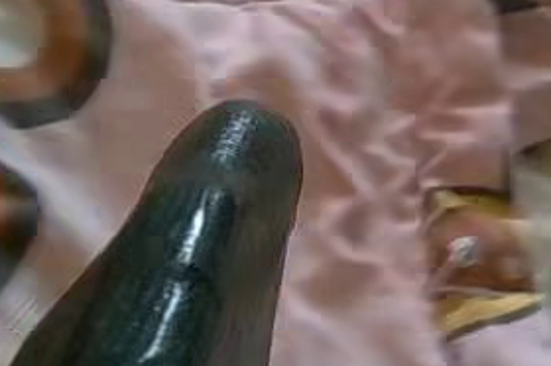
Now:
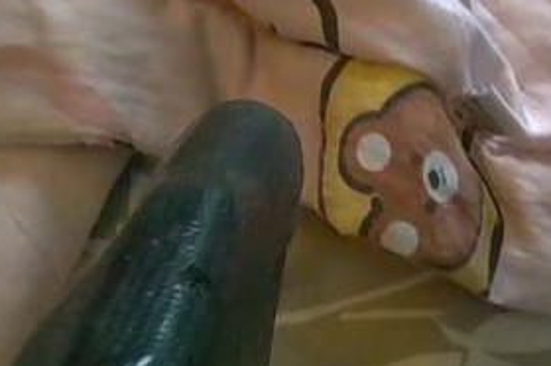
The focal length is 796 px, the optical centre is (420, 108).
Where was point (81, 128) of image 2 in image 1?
out of view
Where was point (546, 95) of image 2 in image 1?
out of view
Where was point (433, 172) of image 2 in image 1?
out of view
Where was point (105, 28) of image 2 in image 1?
out of view
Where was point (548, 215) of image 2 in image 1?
out of view
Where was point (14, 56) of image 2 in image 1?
out of view
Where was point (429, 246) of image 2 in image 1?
out of view
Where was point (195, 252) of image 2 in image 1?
on the gripper
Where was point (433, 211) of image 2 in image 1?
out of view
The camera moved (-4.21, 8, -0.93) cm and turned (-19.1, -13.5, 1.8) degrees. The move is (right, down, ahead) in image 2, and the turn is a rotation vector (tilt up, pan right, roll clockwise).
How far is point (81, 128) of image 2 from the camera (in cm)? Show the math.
Same point in image 1: out of view, so can't triangulate
Depth ≈ 21.6 cm
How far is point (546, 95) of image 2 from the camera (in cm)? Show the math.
Same point in image 1: out of view, so can't triangulate
Depth ≈ 23.7 cm
